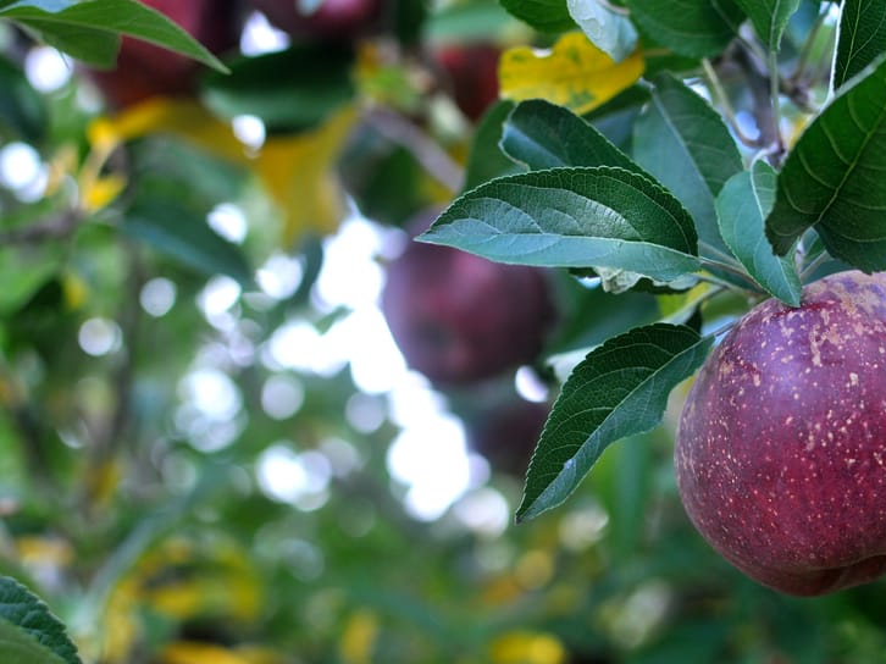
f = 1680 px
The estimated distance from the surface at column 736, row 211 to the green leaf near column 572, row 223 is 38 mm.
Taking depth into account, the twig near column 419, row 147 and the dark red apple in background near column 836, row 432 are 373 mm apart.
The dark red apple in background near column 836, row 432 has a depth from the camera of 386 mm.
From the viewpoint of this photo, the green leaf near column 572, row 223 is 390 mm away.
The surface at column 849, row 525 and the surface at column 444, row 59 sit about 378 mm from each other.
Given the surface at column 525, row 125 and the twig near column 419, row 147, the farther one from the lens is the twig near column 419, row 147.
